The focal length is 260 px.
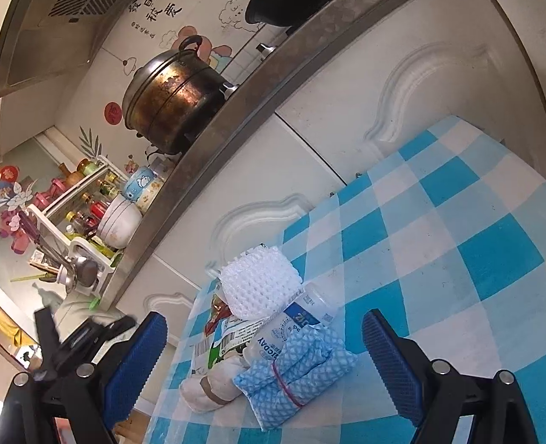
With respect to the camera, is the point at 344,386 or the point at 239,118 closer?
the point at 344,386

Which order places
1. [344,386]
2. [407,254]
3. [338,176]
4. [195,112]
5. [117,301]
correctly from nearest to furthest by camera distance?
1. [344,386]
2. [407,254]
3. [338,176]
4. [195,112]
5. [117,301]

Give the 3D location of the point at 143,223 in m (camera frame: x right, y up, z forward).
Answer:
(-0.254, 0.001, 0.471)

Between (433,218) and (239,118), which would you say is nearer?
(433,218)

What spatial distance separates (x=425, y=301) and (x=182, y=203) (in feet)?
1.33

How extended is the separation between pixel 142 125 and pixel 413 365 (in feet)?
2.18

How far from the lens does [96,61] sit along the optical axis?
0.76 metres

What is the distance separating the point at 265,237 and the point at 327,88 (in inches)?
10.83

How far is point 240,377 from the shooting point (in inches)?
7.56

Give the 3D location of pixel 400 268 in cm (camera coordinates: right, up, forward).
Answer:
(11.0, -3.8, 20.3)

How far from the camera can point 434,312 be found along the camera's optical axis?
0.491 feet

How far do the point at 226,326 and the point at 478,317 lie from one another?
276mm

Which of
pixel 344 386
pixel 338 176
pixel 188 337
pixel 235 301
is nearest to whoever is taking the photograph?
pixel 344 386

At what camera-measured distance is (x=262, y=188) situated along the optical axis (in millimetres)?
423

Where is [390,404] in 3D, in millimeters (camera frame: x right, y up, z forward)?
(76, -114, 125)

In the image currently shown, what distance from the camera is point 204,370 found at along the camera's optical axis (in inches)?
11.08

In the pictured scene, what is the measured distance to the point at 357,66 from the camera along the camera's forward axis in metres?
0.29

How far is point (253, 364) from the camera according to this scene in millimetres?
208

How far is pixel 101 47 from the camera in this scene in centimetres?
72.1

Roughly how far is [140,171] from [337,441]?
763mm

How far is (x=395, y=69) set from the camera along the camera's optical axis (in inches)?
11.10

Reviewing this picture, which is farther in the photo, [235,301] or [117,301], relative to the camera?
[117,301]

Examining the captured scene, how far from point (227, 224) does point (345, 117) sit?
0.28 m
